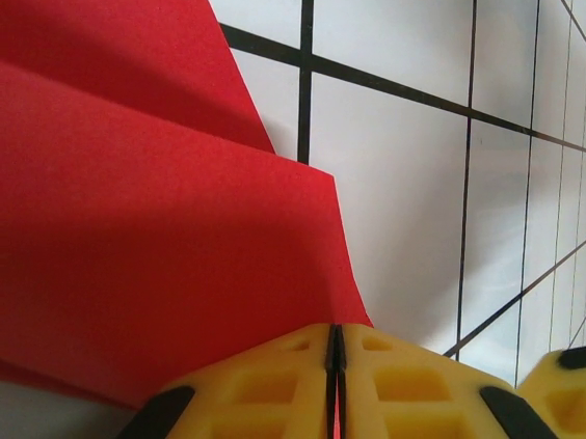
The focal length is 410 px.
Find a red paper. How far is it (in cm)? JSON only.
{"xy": [164, 246], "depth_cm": 6.4}
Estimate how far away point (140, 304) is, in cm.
6.2
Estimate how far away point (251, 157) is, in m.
0.075
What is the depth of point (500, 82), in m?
0.198
